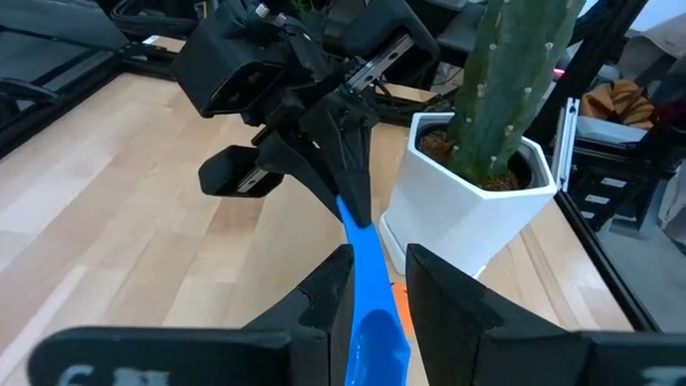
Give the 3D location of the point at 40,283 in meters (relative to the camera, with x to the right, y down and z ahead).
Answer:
(-0.254, 0.072, 0.285)

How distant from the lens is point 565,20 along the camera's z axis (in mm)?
231

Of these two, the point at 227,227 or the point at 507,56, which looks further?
the point at 227,227

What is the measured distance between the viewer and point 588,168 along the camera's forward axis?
64.3 centimetres

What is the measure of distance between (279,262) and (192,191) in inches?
5.51

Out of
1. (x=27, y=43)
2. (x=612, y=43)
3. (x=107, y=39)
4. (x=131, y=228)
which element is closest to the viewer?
(x=131, y=228)

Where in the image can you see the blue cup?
(374, 332)

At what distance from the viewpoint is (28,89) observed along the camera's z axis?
42.5cm

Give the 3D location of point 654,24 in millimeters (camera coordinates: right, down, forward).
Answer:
(1102, -615, 1229)

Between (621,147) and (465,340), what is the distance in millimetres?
814

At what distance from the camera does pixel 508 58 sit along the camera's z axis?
250 mm

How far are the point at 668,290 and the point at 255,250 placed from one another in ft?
6.67

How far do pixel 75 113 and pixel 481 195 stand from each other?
20.37 inches

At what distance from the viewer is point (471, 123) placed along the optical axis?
0.29 meters

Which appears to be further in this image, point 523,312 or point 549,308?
point 549,308

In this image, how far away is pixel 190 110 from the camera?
520 mm

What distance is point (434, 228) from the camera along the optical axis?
0.31 metres

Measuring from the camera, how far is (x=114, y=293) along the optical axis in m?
0.29
